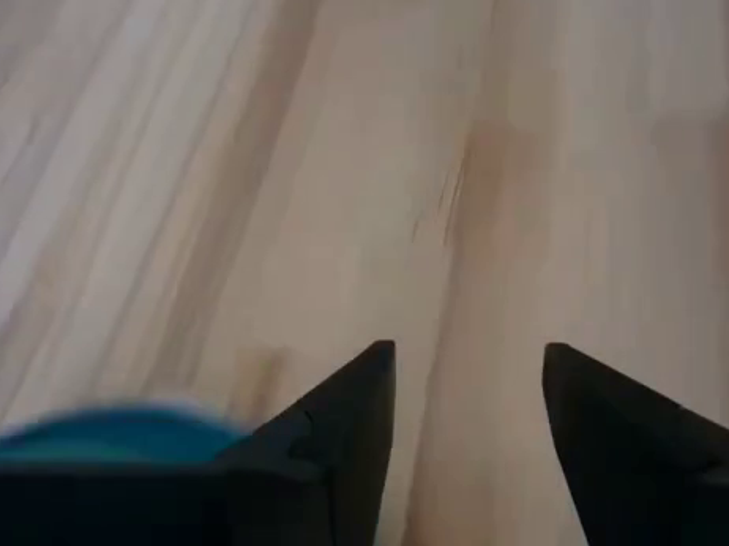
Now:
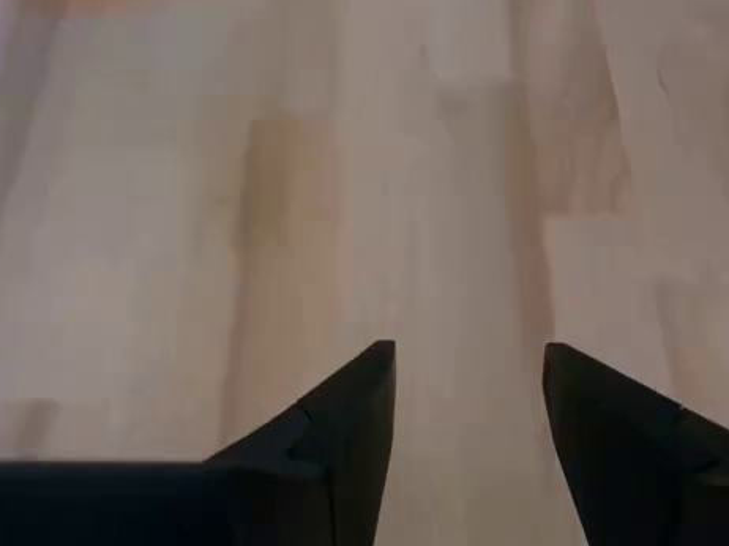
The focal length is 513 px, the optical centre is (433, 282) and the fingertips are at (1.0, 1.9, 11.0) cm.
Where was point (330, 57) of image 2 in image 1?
[547, 72]
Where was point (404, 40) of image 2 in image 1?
[621, 64]
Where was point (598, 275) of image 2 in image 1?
out of view
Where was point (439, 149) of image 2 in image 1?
[648, 174]
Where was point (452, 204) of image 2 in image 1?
[656, 228]
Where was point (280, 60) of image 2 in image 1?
[499, 70]
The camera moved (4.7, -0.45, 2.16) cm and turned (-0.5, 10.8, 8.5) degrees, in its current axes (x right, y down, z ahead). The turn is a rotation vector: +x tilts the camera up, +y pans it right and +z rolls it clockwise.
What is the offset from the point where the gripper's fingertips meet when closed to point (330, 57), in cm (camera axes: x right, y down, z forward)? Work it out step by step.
In image 1: (547, 72)
Lens distortion: small
Corrected for the turn = (547, 72) rotated by (0.5, -10.8, -8.5) degrees = (417, 63)
Disparity in x = 417 - 330 = 87 px
Pixels from centre = 417 - 433 = -16 px
Depth = (focal length * move right - pixels from centre * move ahead) / disparity = (513 * 4.7 - (-16) * 2.16) / 87 = (2411.1 - (-34.56)) / 87 = 2445.66 / 87 = 28.1 cm
Right of the camera = (x - centre x) * depth / focal length = (330 - 433) * 28.1 / 513 = -5.6 cm
Down from the camera = (y - centre y) * depth / focal length = (57 - 282) * 28.1 / 513 = -12.3 cm
Offset = (right, down, depth) - fingertips = (-5.6, -12.3, 28.1) - (1.0, 1.9, 11.0) = (-6.6, -14.2, 17.1) cm
Would closing now pinch that exact spot? no
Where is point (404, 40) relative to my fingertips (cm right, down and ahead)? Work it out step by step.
In image 1: (621, 64)
Lens distortion: small
Corrected for the turn = (621, 64) rotated by (0.5, -10.8, -8.5) degrees = (486, 51)
Disparity in x = 486 - 404 = 82 px
Pixels from centre = 486 - 433 = 53 px
Depth = (focal length * move right - pixels from centre * move ahead) / disparity = (513 * 4.7 - 53 * 2.16) / 82 = (2411.1 - 114.48) / 82 = 2296.62 / 82 = 28.0 cm
Right of the camera = (x - centre x) * depth / focal length = (404 - 433) * 28.0 / 513 = -1.6 cm
Down from the camera = (y - centre y) * depth / focal length = (40 - 282) * 28.0 / 513 = -13.2 cm
Offset = (right, down, depth) - fingertips = (-1.6, -13.2, 28.0) - (1.0, 1.9, 11.0) = (-2.6, -15.1, 17.0) cm
Would closing now pinch that exact spot? no
